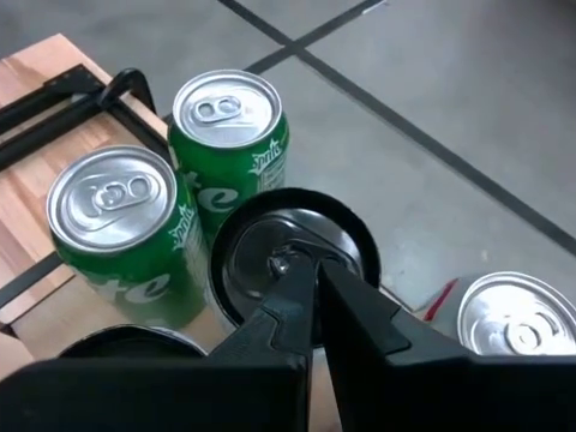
Q: Can you tell me whether pixel (135, 133) or pixel (568, 191) is closer to the camera? Answer in a sentence.
A: It's pixel (135, 133).
Q: Can you tell me whether pixel (232, 232) or pixel (527, 114) is closer to the camera? Answer in a sentence.
A: It's pixel (232, 232).
Q: Can you tell me whether pixel (369, 267) or pixel (517, 327) is closer to the camera? Answer in a sentence.
A: It's pixel (369, 267).
Q: Estimate the distance between the camera and pixel (383, 171). Tell me briefly.
A: 156.1 centimeters or so.
